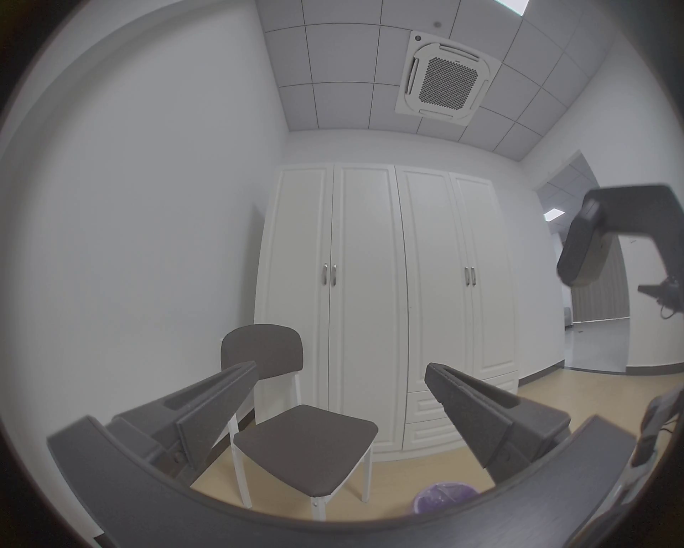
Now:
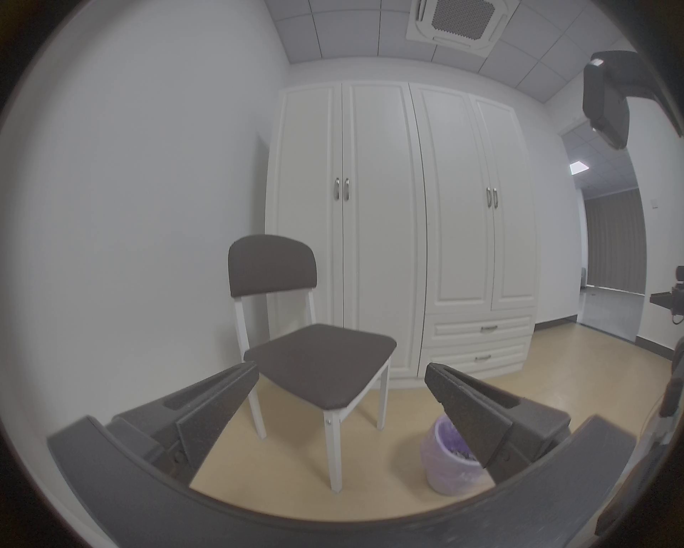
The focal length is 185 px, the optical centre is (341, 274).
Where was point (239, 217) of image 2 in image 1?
[230, 290]
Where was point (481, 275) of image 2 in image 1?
[461, 351]
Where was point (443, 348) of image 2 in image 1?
[427, 421]
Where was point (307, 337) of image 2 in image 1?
[293, 422]
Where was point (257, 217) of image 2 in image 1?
[247, 288]
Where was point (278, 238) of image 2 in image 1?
[268, 326]
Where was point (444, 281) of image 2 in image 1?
[426, 360]
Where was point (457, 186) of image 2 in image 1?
[437, 269]
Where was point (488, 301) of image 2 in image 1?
[470, 374]
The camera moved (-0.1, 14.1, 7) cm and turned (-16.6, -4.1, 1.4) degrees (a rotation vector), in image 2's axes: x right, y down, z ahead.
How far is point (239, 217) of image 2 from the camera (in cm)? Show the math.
In image 1: (230, 290)
Lens distortion: too large to triangulate
Estimated depth ~ 97.8 cm
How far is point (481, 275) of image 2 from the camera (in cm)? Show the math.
In image 1: (461, 351)
Lens distortion: too large to triangulate
Estimated depth ~ 80.9 cm
